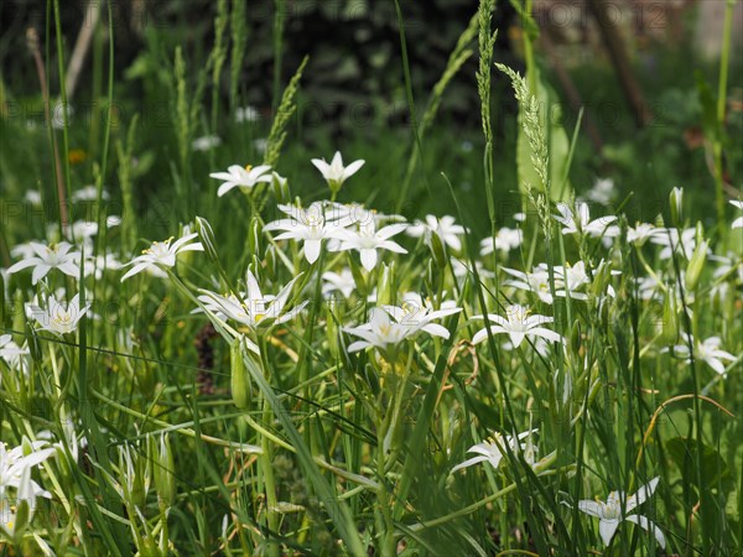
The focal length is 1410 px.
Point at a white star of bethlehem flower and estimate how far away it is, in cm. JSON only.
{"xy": [253, 305], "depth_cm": 53.0}
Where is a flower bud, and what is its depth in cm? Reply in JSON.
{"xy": [239, 375], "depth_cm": 50.7}
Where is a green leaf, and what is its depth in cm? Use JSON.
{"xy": [552, 146], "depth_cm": 86.6}
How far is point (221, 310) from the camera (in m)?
0.519
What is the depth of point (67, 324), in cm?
54.3
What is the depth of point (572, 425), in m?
0.519
